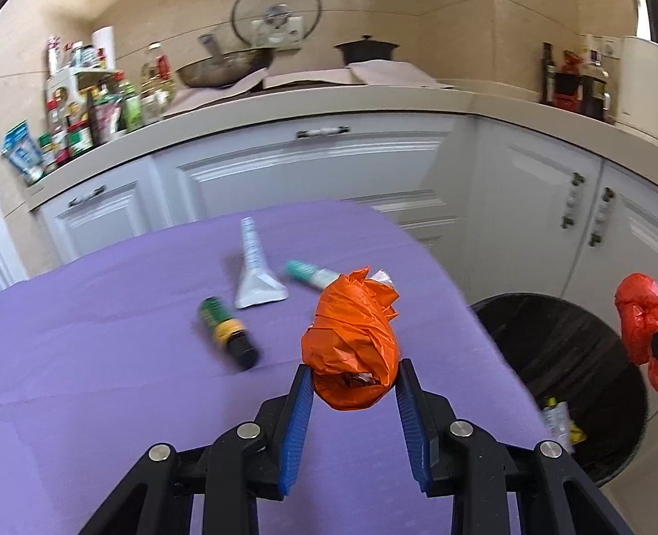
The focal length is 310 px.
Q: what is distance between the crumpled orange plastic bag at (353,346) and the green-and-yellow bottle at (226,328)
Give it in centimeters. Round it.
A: approx. 13 cm
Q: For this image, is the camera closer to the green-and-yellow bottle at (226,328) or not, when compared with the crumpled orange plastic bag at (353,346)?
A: no
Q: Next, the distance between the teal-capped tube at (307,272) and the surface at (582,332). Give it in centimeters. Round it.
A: approx. 36 cm
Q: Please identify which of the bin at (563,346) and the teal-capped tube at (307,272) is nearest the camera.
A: the teal-capped tube
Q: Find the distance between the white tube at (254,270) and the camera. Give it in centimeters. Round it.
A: approx. 26 cm
